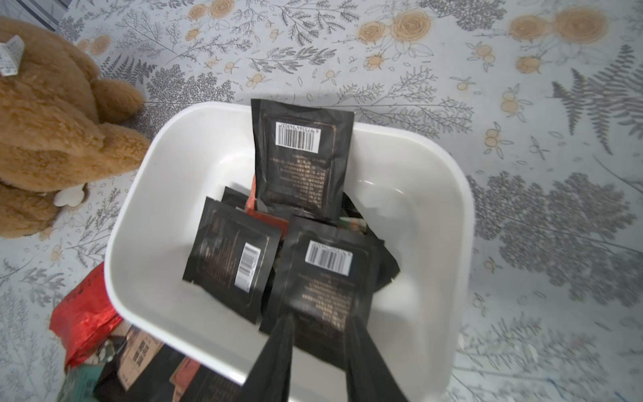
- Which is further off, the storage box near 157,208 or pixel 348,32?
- pixel 348,32
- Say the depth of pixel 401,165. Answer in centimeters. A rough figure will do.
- around 17 centimeters
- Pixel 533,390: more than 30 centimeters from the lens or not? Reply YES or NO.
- NO
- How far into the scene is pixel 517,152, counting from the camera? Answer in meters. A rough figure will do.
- around 0.19 meters
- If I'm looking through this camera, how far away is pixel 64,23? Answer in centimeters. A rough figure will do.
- around 40 centimeters
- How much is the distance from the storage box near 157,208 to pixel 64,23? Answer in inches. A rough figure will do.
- around 19 inches
